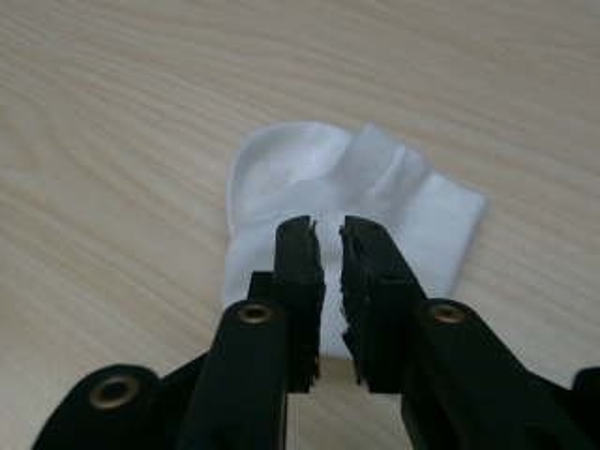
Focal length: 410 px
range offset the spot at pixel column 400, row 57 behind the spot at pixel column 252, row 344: 0.16 meters
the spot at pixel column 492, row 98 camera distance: 0.20 meters
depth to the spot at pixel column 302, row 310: 0.07 meters
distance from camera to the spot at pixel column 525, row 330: 0.15 meters
